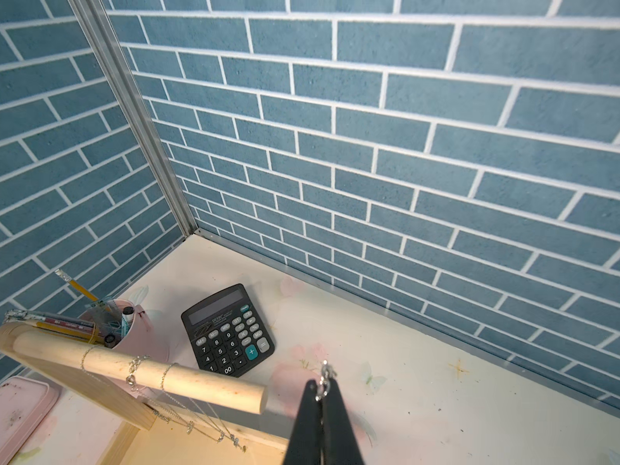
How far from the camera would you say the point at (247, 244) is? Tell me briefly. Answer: Seen from the camera, the point at (247, 244) lies at a depth of 663 mm.
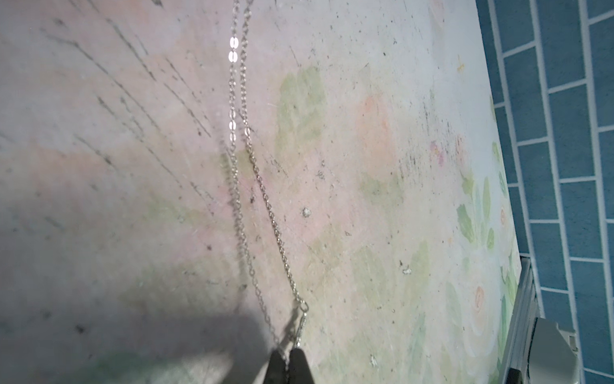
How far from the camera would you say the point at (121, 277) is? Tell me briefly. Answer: Seen from the camera, the point at (121, 277) lies at a depth of 68 mm.
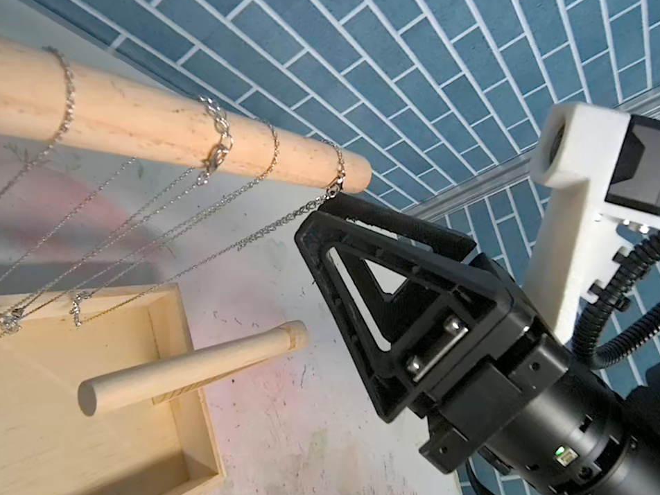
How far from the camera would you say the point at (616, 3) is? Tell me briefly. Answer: Seen from the camera, the point at (616, 3) lies at a depth of 571 mm.
